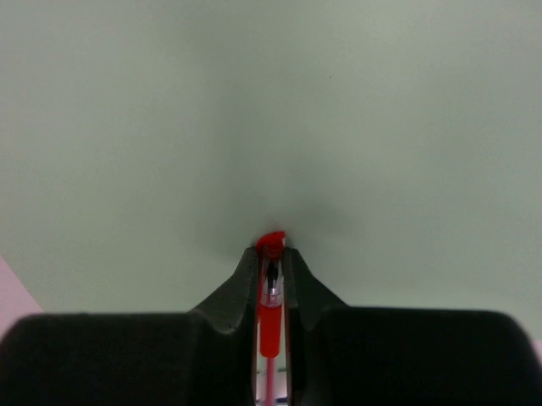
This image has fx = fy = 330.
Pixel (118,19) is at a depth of 10.8 cm.
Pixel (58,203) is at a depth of 14.0 cm.
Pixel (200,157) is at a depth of 13.0 cm.
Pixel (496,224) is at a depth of 14.3 cm.
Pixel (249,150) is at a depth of 12.8 cm.
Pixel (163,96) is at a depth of 11.9 cm.
